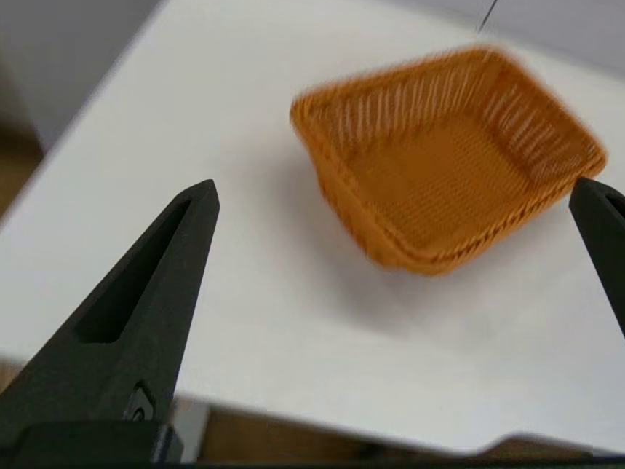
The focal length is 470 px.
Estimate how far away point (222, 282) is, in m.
0.372
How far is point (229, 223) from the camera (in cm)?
39.8
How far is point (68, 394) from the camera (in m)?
0.064
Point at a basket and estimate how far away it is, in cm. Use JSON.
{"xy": [449, 147], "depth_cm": 52.1}
